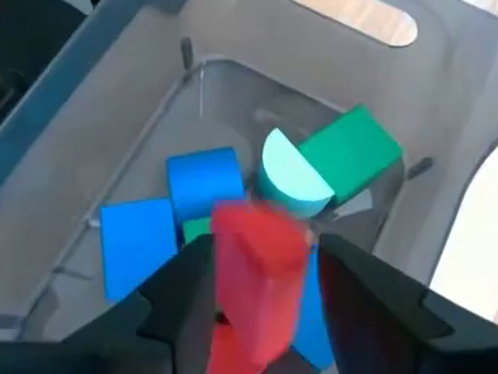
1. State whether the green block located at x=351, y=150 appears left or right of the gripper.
Right
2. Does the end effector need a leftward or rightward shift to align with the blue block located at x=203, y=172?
Left
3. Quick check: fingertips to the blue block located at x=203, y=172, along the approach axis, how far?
73 mm
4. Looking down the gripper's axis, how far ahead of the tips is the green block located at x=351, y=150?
85 mm
